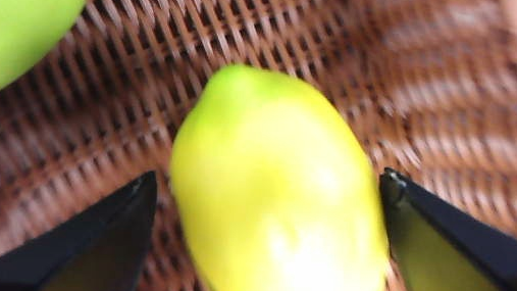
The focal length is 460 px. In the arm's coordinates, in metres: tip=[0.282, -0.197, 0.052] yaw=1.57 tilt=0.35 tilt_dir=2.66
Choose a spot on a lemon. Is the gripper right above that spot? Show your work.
Lemon: at (277, 203)
Spot straight below the gripper: (269, 185)
Error right in the image ≈ -0.001 m
Error up in the image ≈ 0.001 m
Image right, in the arm's axes = (cos(yaw), sin(yaw)) = (cos(1.57), sin(1.57)) = (0.001, 1.000)
Image up, in the arm's axes = (-sin(yaw), cos(yaw)) = (-1.000, 0.001)
Move = error right × image right + error up × image up = -0.001 × (0.001, 1.000) + 0.001 × (-1.000, 0.001) = (-0.001, -0.001) m
Target = tip + move = (0.282, -0.197) + (-0.001, -0.001) = (0.281, -0.198) m
Distance to move = √((-0.001)² + (-0.001)²) = 0.001 m
Lined up (within 0.02 m)? 0.001 < 0.02, so yes
